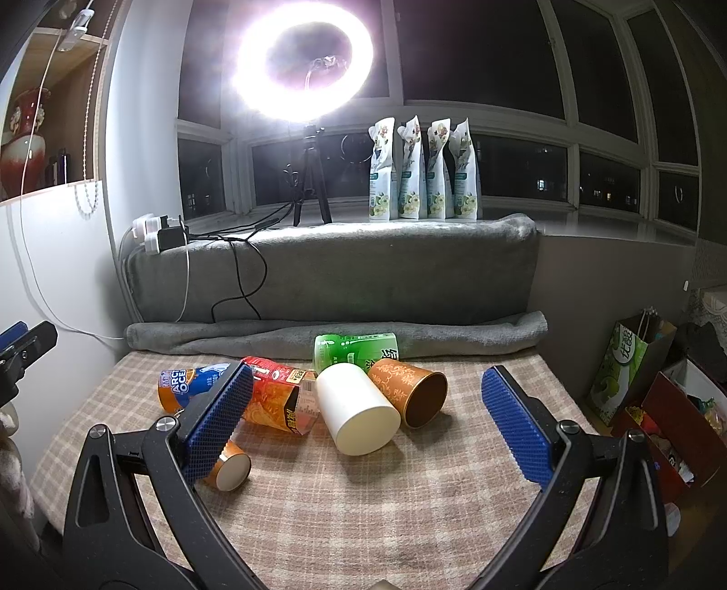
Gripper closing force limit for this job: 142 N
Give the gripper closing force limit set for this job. 142 N
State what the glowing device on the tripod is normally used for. Lighting photos or videos
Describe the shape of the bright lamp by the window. It is a round ring with an open centre.
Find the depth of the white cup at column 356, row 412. 0.249 m.
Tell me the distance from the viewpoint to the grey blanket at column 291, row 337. 0.447 m.
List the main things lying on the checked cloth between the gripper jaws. White cup, brown cup, green container, red package, blue container, small orange cup
